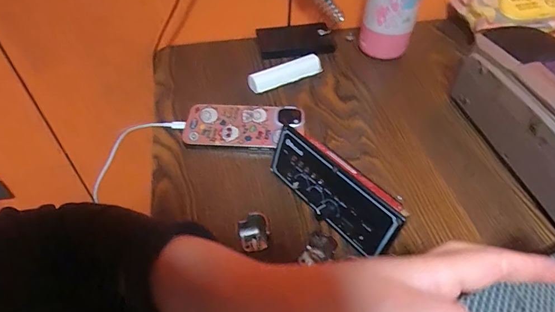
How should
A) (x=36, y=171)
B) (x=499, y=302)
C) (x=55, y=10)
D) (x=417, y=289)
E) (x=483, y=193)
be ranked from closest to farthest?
(x=417, y=289)
(x=499, y=302)
(x=483, y=193)
(x=55, y=10)
(x=36, y=171)

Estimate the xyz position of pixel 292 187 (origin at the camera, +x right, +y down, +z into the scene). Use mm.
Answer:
(15, 32, 381)

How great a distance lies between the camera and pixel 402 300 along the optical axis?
0.143 meters

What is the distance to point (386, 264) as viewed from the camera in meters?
0.155

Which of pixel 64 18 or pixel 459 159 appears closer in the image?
pixel 459 159

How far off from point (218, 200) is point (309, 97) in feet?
0.605

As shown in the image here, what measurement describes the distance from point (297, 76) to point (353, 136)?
0.403 ft

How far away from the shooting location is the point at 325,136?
44.8cm

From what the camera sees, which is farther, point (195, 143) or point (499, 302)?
point (195, 143)

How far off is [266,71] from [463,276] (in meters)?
0.393

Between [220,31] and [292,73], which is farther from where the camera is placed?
[220,31]

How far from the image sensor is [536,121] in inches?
14.56

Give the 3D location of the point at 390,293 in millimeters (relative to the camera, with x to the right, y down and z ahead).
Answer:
(43, 53, 143)

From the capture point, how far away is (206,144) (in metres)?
0.440

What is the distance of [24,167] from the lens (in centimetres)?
67.8

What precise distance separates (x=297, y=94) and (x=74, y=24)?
34.0 cm

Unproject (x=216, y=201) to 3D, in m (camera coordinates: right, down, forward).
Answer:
(-0.072, 0.054, 0.435)

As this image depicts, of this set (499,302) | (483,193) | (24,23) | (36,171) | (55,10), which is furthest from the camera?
(36,171)

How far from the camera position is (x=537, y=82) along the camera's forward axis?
38.2cm

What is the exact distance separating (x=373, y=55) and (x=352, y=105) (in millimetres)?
109

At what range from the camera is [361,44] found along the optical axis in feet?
1.780

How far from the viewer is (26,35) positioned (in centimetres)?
59.2

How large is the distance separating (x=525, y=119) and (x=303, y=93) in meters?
0.251
